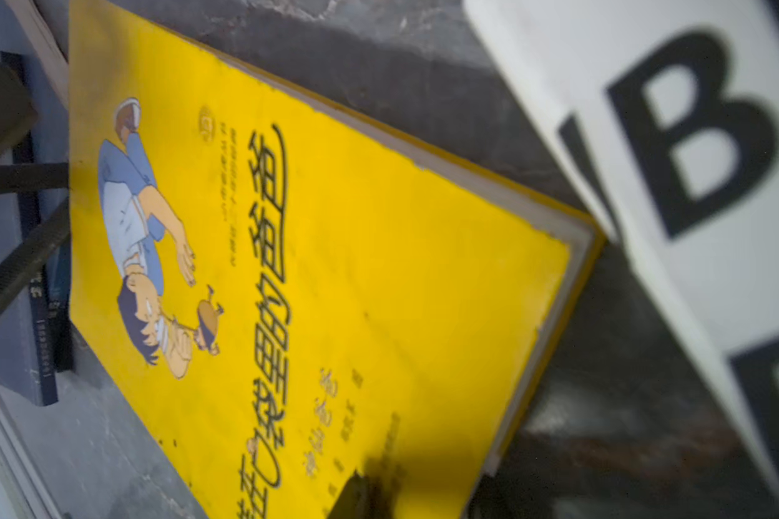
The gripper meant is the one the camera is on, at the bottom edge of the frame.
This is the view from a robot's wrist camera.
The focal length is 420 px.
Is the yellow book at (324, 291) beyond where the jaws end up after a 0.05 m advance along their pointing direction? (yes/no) No.
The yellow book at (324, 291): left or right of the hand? Left.
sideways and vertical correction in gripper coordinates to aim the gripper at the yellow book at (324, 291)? Left by 0.020 m and up by 0.039 m.
